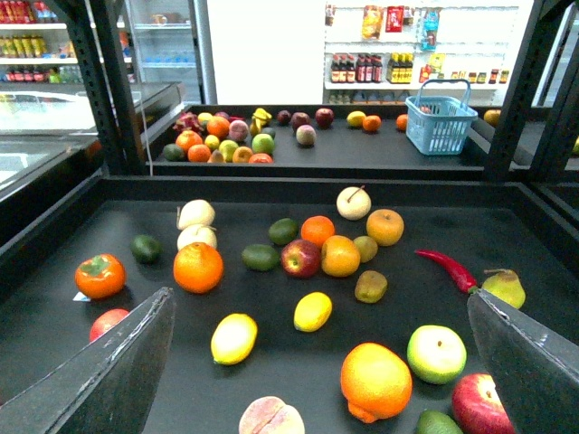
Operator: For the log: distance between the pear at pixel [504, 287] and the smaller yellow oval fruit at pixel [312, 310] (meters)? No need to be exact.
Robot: ~0.35 meters.
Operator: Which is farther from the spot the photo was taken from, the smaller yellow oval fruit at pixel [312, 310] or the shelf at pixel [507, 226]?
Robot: The shelf.
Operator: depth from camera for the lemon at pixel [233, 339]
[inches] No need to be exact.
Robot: ~22 inches.
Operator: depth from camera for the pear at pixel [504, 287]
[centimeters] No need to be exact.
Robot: ~64 centimeters.
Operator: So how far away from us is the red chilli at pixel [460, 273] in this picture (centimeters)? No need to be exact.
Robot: ~74 centimeters.
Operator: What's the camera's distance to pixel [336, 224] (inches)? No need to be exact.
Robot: ~37 inches.
